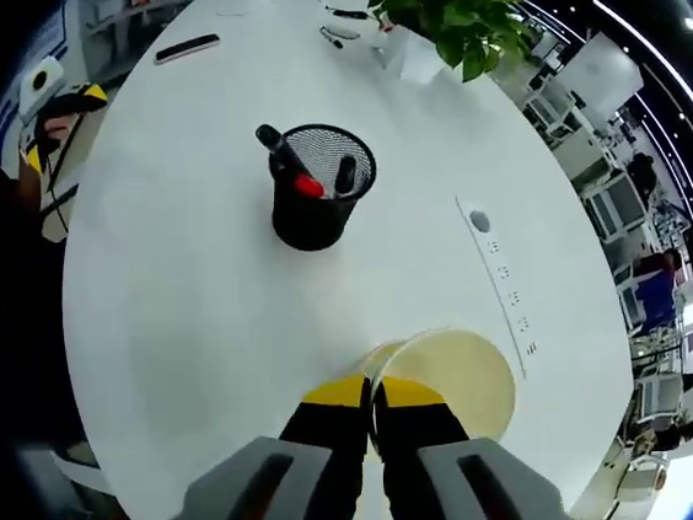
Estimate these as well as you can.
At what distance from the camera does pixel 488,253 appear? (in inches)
13 inches
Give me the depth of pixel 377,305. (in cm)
27 centimetres
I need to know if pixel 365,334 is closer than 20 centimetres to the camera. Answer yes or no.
no
